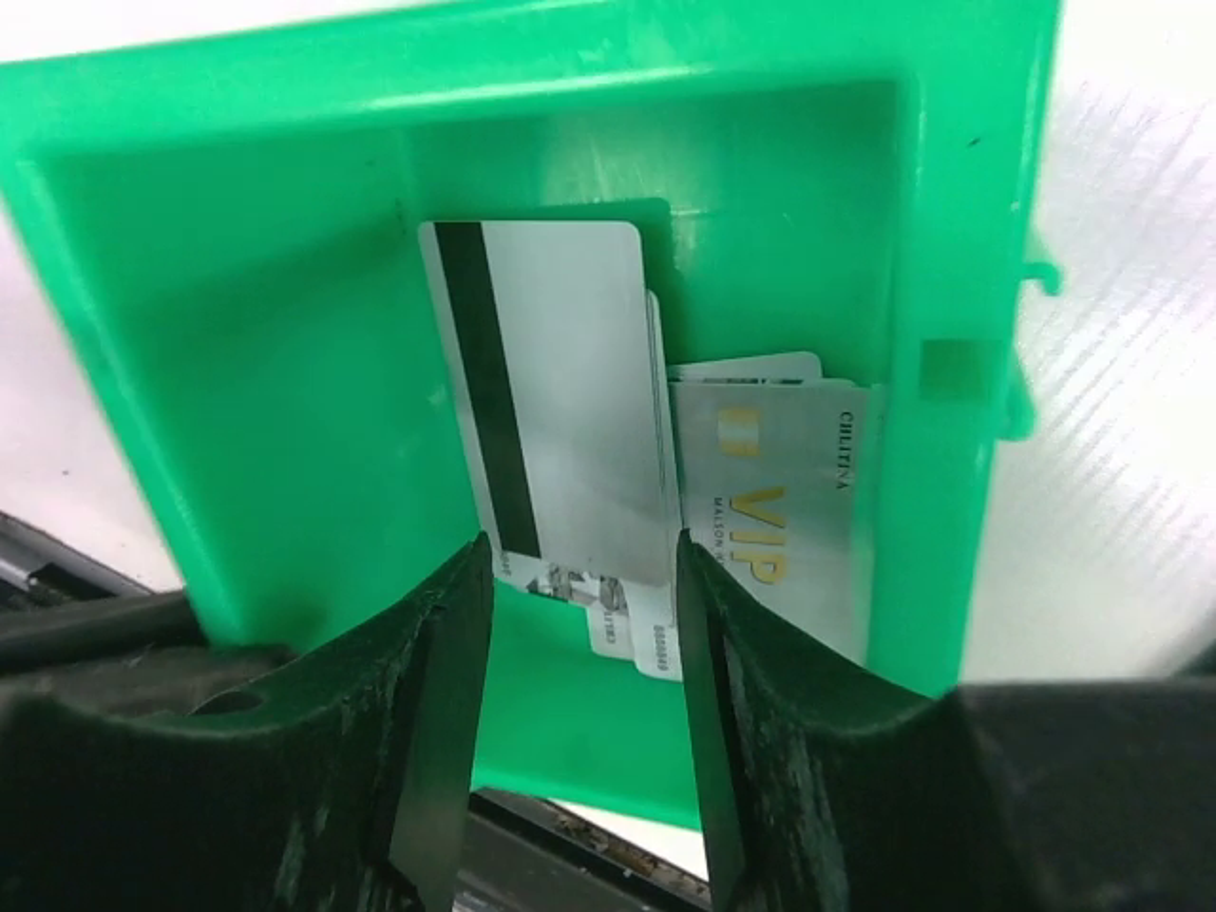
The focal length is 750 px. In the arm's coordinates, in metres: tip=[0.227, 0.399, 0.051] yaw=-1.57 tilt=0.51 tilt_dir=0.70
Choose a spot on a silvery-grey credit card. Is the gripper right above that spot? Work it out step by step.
Silvery-grey credit card: at (538, 299)
Spot straight below the gripper: (632, 483)
Offset right in the image ≈ -0.020 m
Offset up in the image ≈ 0.043 m
Image right, in the arm's axes = (cos(yaw), sin(yaw)) = (cos(-1.57), sin(-1.57)) = (0.001, -1.000)
Image up, in the arm's axes = (-sin(yaw), cos(yaw)) = (1.000, 0.001)
Move = offset right × image right + offset up × image up = -0.020 × (0.001, -1.000) + 0.043 × (1.000, 0.001) = (0.043, 0.020) m
Target = tip + move = (0.227, 0.399) + (0.043, 0.020) = (0.270, 0.419) m
Length of the move = √(0.043² + 0.020²) = 0.047 m
Lined up (within 0.02 m)? 0.047 ≥ 0.02, so no
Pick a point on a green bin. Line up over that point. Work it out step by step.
Green bin: at (821, 162)
Spot straight below the gripper: (632, 483)
Offset right in the image ≈ 0.035 m
Offset up in the image ≈ 0.072 m
Image right, in the arm's axes = (cos(yaw), sin(yaw)) = (cos(-1.57), sin(-1.57)) = (0.001, -1.000)
Image up, in the arm's axes = (-sin(yaw), cos(yaw)) = (1.000, 0.001)
Move = offset right × image right + offset up × image up = 0.035 × (0.001, -1.000) + 0.072 × (1.000, 0.001) = (0.072, -0.035) m
Target = tip + move = (0.227, 0.399) + (0.072, -0.035) = (0.299, 0.364) m
Length of the move = √(0.072² + (-0.035)²) = 0.080 m
Lined up before the move (within 0.02 m)? 0.080 ≥ 0.02, so no
